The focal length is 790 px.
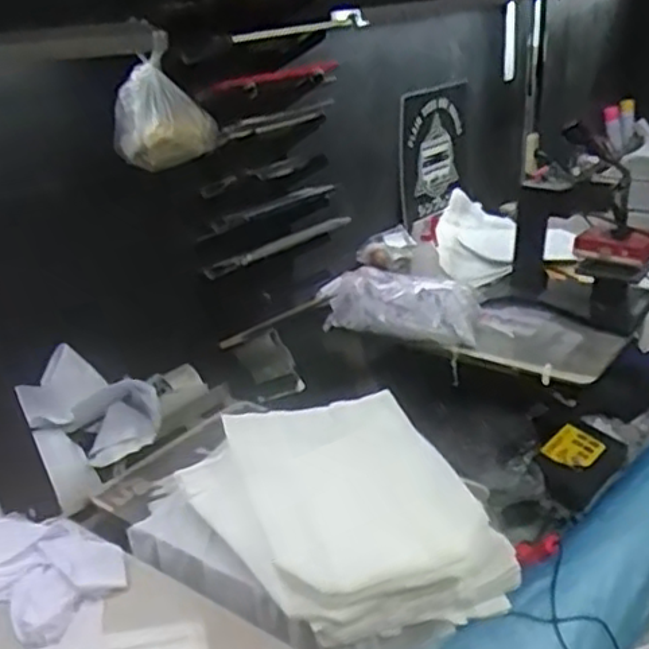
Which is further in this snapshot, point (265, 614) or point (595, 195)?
point (595, 195)

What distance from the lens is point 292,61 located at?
1.583 metres

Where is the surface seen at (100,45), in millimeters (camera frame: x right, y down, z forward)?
(-337, -420, 1178)

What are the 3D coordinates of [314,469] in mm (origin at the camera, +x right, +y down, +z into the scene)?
(-16, 231, 1256)

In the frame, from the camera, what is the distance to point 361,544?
1.167 metres

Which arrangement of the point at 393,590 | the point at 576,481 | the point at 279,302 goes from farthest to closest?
the point at 576,481, the point at 279,302, the point at 393,590

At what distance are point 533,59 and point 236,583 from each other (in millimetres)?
2064

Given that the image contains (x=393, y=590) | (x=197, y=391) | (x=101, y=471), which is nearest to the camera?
(x=393, y=590)

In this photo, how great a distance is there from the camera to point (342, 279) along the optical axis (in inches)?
71.99

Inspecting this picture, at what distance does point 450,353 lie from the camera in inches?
67.66

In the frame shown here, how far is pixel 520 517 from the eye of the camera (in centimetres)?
237.2

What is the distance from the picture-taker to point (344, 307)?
5.934 feet

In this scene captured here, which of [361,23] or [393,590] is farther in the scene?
[361,23]

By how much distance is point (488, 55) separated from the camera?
2384 millimetres

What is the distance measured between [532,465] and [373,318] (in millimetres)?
759

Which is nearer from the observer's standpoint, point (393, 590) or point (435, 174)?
point (393, 590)

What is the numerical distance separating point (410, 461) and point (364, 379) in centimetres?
85.4

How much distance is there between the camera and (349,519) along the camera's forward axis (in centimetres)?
119.8

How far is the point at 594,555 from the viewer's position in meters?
1.955

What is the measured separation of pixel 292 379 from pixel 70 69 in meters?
0.764

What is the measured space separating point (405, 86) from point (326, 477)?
4.005ft

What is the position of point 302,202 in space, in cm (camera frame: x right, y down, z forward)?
(-4.8, -26.1, 168.7)

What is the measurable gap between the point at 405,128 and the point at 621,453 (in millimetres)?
1188
